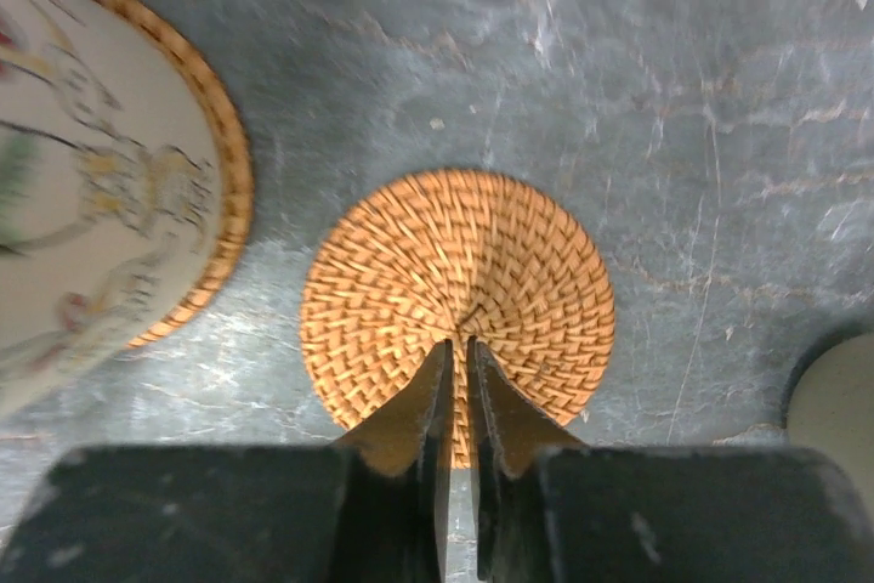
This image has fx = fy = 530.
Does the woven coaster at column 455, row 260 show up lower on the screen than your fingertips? no
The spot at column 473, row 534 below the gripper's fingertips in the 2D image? yes
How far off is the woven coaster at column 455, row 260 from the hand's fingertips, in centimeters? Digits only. 3.1
